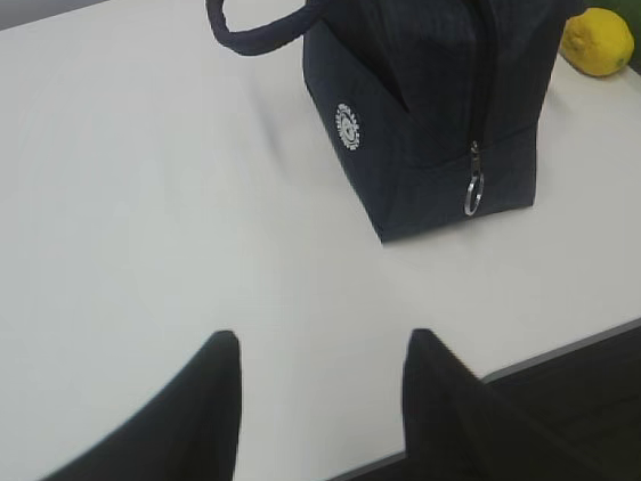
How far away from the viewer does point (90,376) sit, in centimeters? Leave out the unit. 38.2
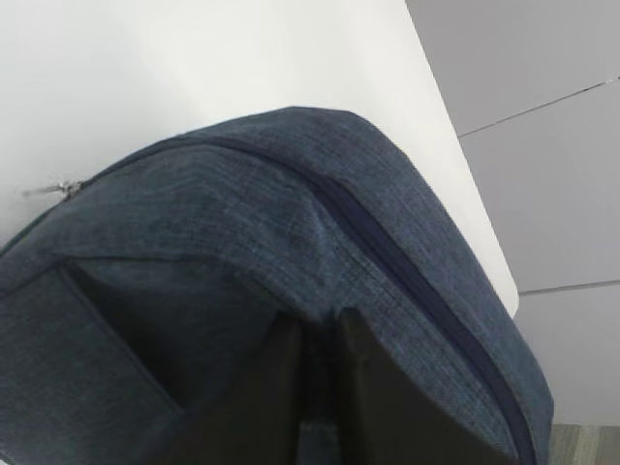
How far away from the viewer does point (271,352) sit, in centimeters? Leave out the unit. 9.5
